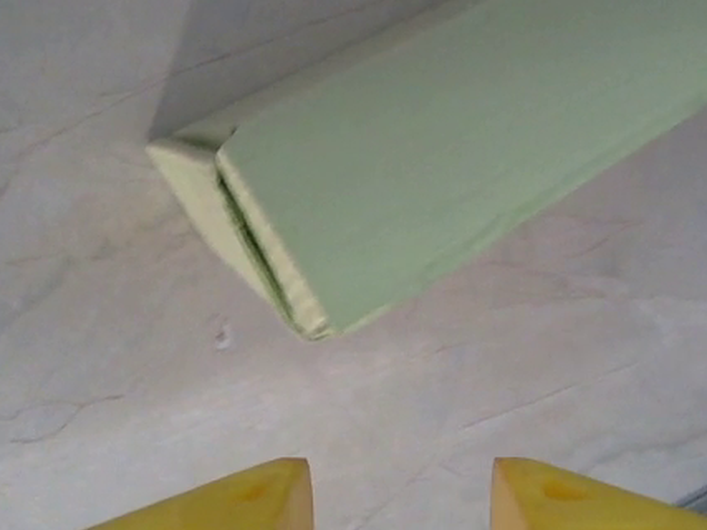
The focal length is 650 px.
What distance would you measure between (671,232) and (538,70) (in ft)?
0.70

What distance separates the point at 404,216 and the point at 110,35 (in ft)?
0.42

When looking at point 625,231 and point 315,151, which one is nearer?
point 315,151

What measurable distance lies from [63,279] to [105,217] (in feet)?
0.07

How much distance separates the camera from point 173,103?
0.20 meters

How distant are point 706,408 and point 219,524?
33.7 centimetres

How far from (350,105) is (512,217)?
3.5 centimetres

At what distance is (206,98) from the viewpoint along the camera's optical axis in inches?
8.14

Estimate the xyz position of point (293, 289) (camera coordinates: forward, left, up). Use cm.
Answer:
(11.0, 1.0, -0.4)

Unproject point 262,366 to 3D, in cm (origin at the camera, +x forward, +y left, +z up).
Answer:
(23.4, 3.2, -3.6)

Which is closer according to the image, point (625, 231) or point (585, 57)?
point (585, 57)

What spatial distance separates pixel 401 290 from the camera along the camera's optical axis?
0.359 feet

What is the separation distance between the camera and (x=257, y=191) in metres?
0.10

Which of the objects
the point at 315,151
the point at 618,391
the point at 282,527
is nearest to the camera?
the point at 282,527

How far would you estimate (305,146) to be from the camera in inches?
4.24

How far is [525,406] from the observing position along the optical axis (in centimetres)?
28.6

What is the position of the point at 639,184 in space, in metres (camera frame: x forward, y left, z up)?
(0.284, -0.129, 0.036)

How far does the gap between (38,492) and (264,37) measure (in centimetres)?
16.2

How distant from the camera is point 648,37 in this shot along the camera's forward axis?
0.13m

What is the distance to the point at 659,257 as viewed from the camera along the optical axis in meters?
0.30

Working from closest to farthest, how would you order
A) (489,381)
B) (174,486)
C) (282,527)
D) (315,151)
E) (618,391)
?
(282,527)
(315,151)
(174,486)
(489,381)
(618,391)

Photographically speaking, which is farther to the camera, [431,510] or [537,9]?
[431,510]

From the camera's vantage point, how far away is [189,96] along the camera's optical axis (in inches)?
8.06
